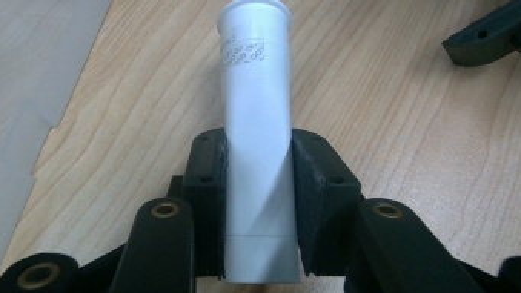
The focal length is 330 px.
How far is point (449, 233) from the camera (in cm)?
11.1
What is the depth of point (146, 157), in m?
0.127
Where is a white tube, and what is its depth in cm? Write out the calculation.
Location: (254, 117)
Opposite edges: (228, 140), (291, 139)
Span in the image = sqrt((291 - 228)^2 + (140 - 139)^2) = 63 px
Actual span: about 1.8 cm
Depth = focal length * actual span / span in the image = 330 * 1.8 / 63 = 9.4 cm
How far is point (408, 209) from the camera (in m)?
0.071
